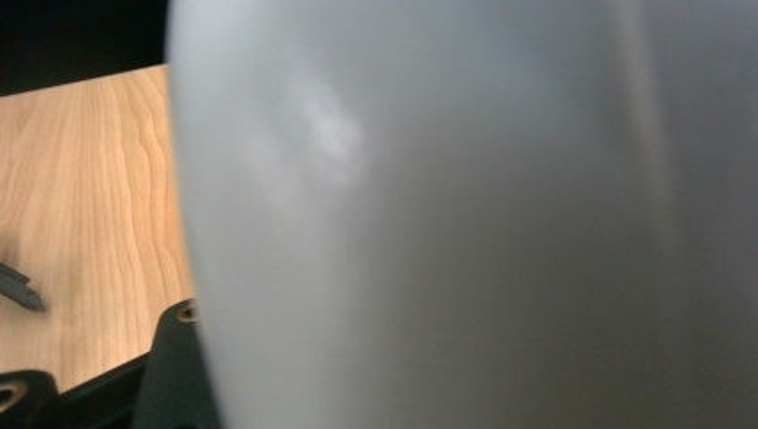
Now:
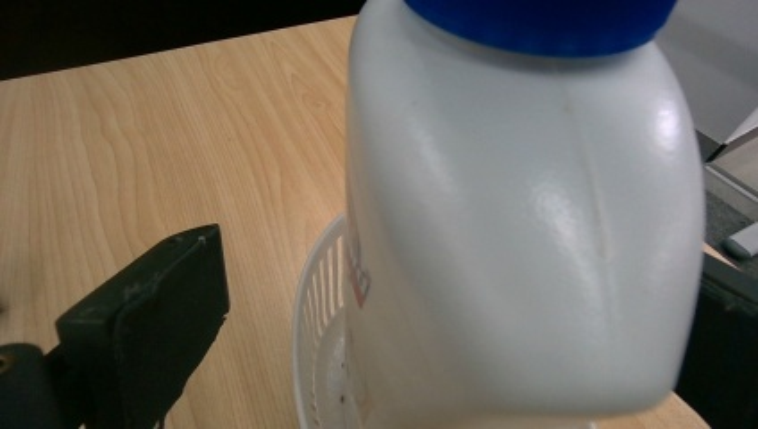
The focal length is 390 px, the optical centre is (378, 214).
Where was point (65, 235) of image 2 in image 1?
[101, 239]
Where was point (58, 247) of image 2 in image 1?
[94, 251]
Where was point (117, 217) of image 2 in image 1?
[147, 224]
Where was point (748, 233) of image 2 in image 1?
out of view
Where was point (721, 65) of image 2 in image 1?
out of view
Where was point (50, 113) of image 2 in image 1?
[96, 119]
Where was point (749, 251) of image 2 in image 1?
out of view
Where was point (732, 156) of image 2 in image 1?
out of view
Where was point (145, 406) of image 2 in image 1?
on the gripper
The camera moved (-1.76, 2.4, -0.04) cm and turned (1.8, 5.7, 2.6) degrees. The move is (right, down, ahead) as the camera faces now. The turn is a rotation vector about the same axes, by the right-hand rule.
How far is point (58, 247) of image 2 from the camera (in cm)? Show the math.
In image 1: (94, 251)
Lens distortion: small
Corrected for the turn = (94, 251) rotated by (-1.8, -5.7, -2.6) degrees = (31, 282)
Parallax in y = 282 - 247 = 35 px
Pixels from centre = 282 - 214 = 68 px
Depth = (focal length * move down - pixels from centre * move ahead) / parallax = (390 * 2.4 - 68 * (-0.04)) / 35 = (936 - (-2.72)) / 35 = 938.72 / 35 = 26.8 cm
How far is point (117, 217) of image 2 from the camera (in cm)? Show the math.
In image 1: (147, 224)
Lens distortion: small
Corrected for the turn = (147, 224) rotated by (-1.8, -5.7, -2.6) degrees = (92, 250)
Parallax in y = 250 - 217 = 33 px
Pixels from centre = 250 - 214 = 36 px
Depth = (focal length * move down - pixels from centre * move ahead) / parallax = (390 * 2.4 - 36 * (-0.04)) / 33 = (936 - (-1.44)) / 33 = 937.44 / 33 = 28.4 cm
